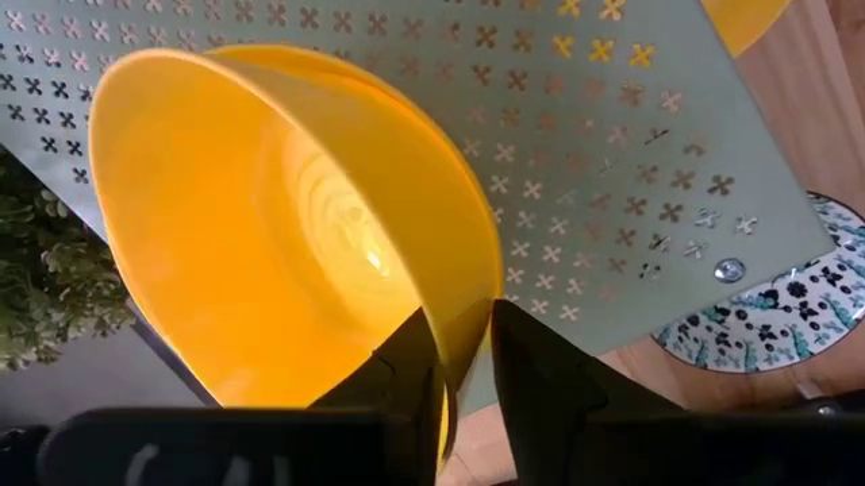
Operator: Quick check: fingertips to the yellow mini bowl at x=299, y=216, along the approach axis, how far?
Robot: 54 mm
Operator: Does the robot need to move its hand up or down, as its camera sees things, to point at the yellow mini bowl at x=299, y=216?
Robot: up
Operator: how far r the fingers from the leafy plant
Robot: 231 mm
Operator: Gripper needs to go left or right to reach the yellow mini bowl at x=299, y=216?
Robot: left
